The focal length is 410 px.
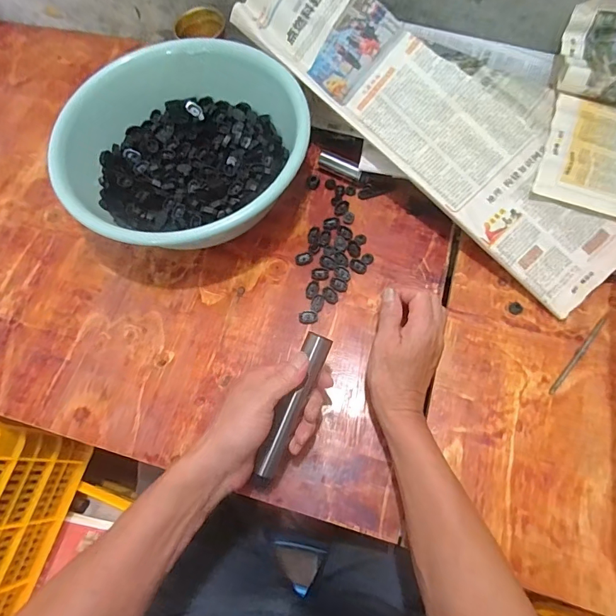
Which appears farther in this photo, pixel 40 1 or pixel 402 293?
pixel 40 1

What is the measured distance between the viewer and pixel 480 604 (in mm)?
298

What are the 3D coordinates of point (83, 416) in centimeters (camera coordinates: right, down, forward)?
(-24.9, 12.1, 45.8)

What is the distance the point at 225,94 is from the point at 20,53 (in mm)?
397

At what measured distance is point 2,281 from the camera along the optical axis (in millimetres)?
531

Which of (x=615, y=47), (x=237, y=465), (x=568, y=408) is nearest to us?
(x=237, y=465)

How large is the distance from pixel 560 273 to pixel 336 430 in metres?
0.306

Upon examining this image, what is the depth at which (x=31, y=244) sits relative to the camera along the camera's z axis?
1.802 ft

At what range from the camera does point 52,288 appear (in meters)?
0.521

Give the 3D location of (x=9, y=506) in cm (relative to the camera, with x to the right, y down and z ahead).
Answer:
(-44.7, 29.8, 61.8)

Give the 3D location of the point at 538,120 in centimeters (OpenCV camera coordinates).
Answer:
(26.2, -21.3, 46.9)

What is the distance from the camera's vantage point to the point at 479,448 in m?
0.420

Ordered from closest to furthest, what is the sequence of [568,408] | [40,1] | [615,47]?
[568,408] < [615,47] < [40,1]

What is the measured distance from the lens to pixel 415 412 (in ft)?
1.275

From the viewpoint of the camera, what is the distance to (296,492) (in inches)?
16.47

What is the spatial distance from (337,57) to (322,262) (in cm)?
24.7

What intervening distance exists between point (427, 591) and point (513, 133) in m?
0.466

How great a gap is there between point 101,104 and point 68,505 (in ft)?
2.222

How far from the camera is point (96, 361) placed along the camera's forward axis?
1.580ft

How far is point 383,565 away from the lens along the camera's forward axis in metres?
0.477

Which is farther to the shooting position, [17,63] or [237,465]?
[17,63]

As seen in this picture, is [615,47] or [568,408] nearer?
[568,408]

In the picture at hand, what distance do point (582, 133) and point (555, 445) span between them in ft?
1.120
